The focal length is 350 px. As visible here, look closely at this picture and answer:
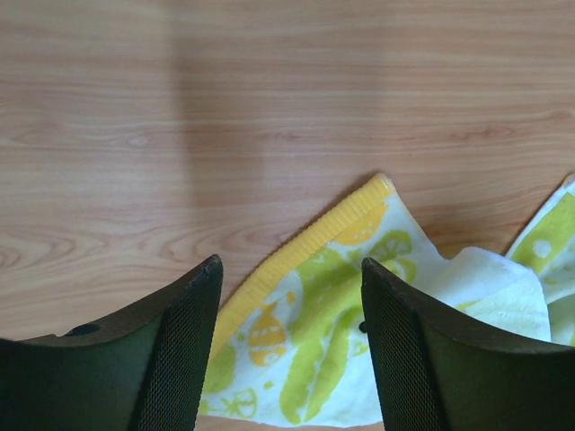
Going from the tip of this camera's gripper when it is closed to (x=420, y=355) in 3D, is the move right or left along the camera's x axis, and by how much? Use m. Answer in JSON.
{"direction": "right", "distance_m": 0.030}

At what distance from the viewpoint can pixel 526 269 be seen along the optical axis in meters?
0.21

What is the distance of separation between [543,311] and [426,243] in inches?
3.85

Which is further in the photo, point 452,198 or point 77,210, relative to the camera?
point 452,198

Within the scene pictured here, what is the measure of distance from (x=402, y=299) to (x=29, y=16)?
0.21m

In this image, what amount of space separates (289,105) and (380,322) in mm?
143

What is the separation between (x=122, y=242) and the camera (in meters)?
0.21

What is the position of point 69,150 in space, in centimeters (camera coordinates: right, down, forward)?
(-12.2, -3.7, 18.8)

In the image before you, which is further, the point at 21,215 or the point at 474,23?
the point at 474,23

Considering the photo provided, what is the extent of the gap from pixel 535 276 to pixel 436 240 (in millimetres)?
70

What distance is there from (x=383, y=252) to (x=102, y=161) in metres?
0.20

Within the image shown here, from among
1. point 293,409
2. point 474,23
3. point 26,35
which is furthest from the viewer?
point 293,409

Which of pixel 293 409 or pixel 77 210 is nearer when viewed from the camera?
pixel 77 210

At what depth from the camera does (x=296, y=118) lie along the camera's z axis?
0.21 metres

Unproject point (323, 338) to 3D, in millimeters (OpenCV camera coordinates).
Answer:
(24, 97, 280)

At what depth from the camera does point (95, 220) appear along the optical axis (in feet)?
0.67

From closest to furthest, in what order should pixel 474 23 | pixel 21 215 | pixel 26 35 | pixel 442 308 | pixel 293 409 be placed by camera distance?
pixel 442 308, pixel 26 35, pixel 21 215, pixel 474 23, pixel 293 409

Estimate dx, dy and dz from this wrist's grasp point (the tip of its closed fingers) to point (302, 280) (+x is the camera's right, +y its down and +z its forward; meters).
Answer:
(0.007, 0.025, 0.106)

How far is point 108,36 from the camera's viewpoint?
6.85 inches

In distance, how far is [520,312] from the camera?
0.883 ft

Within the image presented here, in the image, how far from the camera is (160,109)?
19.2cm

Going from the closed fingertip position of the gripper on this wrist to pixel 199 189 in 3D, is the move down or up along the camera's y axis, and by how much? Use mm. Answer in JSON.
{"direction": "up", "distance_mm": 38}

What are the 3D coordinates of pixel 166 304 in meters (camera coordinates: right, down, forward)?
(-0.033, 0.023, 0.091)

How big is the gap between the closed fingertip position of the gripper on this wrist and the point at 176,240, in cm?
10.4

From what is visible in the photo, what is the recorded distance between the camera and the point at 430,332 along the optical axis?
0.07m

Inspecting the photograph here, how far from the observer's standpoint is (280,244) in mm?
243

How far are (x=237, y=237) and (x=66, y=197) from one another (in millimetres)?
102
